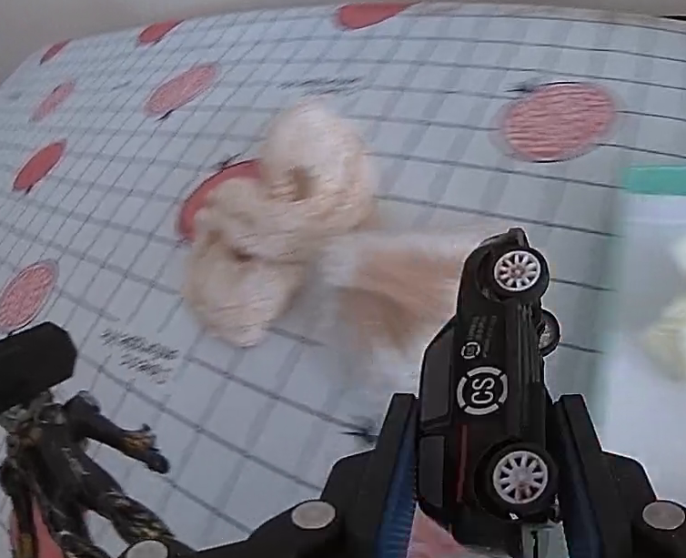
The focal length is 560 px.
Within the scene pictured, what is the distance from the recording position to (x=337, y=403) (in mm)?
231

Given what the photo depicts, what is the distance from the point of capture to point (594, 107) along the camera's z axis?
27.5 centimetres

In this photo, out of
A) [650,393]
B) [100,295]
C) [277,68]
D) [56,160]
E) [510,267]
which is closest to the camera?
[510,267]

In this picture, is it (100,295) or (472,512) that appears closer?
(472,512)

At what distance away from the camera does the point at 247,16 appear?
49.6 centimetres

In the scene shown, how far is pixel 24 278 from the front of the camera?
0.386 metres

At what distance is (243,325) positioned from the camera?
258mm

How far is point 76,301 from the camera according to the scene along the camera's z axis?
34.1 cm

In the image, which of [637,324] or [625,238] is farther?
[625,238]

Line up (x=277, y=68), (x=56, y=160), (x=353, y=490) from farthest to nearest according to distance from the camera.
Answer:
1. (x=56, y=160)
2. (x=277, y=68)
3. (x=353, y=490)

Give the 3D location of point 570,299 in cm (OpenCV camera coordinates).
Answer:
(9.3, 0.9, 21.7)

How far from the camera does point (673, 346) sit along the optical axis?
0.568ft

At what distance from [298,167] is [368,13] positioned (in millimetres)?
223

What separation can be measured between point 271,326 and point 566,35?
0.258 metres

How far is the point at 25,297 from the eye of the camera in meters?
0.372

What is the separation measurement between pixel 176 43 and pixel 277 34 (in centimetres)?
14.1

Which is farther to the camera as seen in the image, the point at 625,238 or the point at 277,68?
the point at 277,68

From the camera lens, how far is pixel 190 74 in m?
0.467

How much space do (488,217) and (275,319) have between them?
0.113 meters

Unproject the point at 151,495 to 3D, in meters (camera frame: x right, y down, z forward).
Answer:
(-0.094, 0.099, 0.239)

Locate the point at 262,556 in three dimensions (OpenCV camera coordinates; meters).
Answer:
(-0.013, 0.039, 0.074)

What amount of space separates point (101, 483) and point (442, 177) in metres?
0.219

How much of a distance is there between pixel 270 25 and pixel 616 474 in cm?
47.7
